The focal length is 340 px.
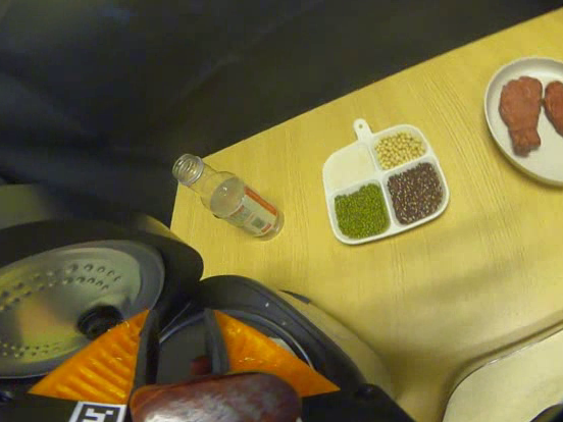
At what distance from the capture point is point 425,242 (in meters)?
0.383

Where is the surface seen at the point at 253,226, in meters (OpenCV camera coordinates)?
(-0.040, 0.026, 0.477)

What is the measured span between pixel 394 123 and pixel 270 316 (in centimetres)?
38.6

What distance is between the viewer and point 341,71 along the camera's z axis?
1.725ft

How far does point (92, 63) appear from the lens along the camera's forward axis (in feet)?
1.489

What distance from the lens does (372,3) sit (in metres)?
0.406

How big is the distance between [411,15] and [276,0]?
9.04 inches

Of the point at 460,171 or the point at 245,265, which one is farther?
the point at 245,265

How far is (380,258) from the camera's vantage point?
0.409 m

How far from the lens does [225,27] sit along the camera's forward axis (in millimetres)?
435

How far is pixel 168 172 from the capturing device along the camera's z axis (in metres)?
0.746

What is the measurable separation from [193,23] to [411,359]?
0.603 m

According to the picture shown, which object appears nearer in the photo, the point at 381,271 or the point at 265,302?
the point at 265,302

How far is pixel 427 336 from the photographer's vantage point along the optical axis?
1.058 ft

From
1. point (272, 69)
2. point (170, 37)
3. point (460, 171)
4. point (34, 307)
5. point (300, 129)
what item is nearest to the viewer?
point (34, 307)

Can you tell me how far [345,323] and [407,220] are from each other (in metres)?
0.160

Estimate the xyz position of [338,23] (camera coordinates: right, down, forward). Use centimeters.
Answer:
(11.5, -32.6, 44.1)

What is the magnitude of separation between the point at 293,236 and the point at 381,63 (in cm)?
37.0

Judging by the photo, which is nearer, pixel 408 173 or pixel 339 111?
pixel 408 173

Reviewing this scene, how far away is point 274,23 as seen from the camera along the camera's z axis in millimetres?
438

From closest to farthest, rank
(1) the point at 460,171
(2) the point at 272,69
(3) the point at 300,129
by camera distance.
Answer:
(1) the point at 460,171, (2) the point at 272,69, (3) the point at 300,129

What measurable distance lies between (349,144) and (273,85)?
0.592ft

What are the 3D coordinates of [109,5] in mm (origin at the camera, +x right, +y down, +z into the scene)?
(-244, -368, 363)
